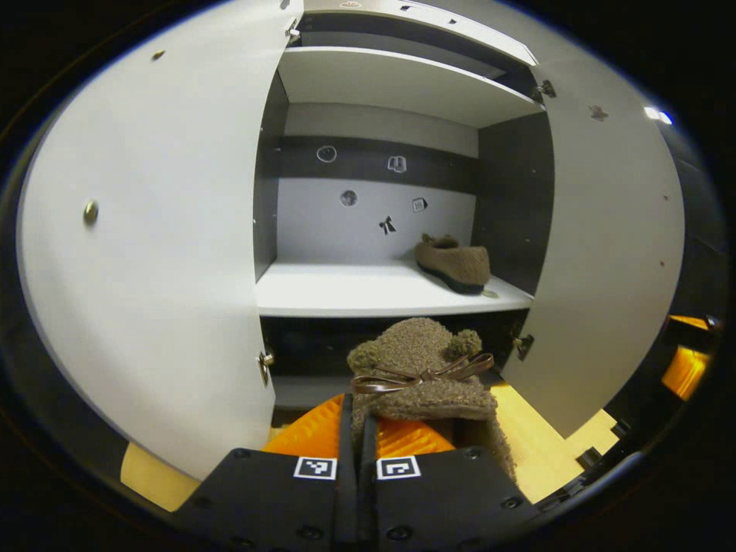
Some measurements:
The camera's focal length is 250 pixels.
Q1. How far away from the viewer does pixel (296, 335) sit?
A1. The camera is 549mm from pixel (296, 335).

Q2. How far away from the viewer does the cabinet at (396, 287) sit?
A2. The camera is 417mm from the cabinet at (396, 287).

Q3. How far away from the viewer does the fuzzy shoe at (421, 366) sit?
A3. The camera is 141mm from the fuzzy shoe at (421, 366).

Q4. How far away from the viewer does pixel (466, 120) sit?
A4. The camera is 488mm from pixel (466, 120).

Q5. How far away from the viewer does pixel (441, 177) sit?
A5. The camera is 557mm from pixel (441, 177).

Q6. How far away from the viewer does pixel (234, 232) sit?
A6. The camera is 212mm from pixel (234, 232).

